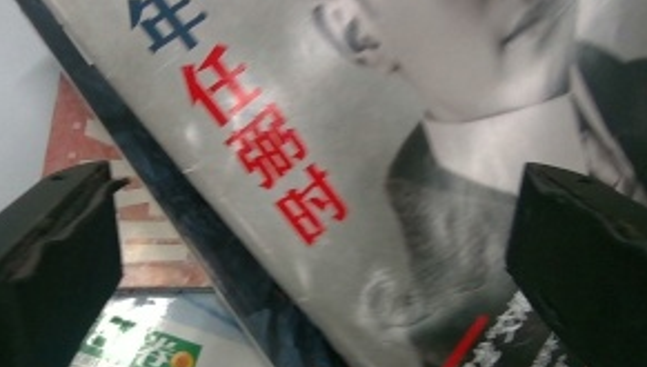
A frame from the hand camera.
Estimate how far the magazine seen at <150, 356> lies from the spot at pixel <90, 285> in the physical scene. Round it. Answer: 0.08 m
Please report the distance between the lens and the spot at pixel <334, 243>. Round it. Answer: 0.13 m
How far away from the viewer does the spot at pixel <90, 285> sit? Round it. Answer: 0.08 m
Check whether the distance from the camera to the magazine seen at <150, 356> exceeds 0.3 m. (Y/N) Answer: N
